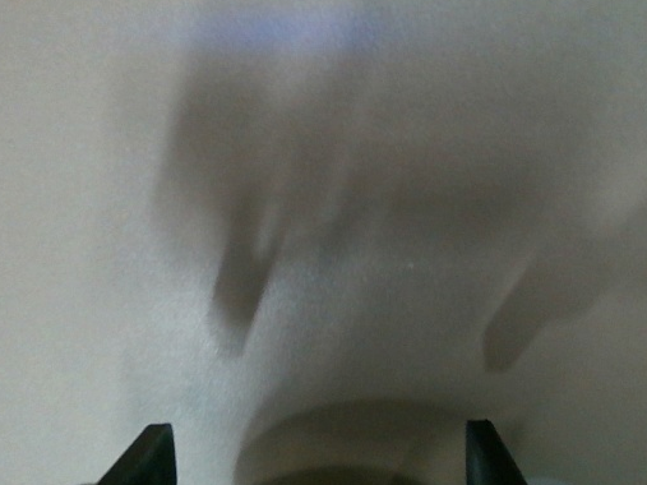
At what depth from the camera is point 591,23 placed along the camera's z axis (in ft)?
0.378

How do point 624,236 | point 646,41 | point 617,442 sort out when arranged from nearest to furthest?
point 646,41, point 624,236, point 617,442

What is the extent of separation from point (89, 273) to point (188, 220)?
0.041 metres

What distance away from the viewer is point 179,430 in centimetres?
19.3

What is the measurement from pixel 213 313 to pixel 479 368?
3.60 inches

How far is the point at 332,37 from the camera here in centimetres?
12.4

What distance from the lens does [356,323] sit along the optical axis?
0.162 meters

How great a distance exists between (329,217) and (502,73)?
0.200 feet

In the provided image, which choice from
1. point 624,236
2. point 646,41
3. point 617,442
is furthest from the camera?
point 617,442

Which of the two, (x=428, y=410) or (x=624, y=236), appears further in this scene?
(x=428, y=410)

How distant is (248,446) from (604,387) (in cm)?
13.3

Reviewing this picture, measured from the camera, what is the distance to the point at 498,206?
139 millimetres

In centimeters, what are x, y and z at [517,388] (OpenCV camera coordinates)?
(6.8, 5.1, 16.7)

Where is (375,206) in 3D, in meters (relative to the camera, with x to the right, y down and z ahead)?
(0.015, -0.011, 0.143)

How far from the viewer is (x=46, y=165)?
0.149 metres

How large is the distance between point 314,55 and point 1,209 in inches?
4.25

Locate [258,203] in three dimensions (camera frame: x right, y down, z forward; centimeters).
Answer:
(-1.9, -1.1, 14.7)

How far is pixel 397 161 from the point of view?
136 mm

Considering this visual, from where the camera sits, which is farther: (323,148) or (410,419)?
(410,419)

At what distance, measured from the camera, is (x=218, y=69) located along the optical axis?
131mm

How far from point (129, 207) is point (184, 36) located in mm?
53

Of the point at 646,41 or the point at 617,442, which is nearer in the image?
the point at 646,41

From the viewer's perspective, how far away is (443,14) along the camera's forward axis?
0.119 metres
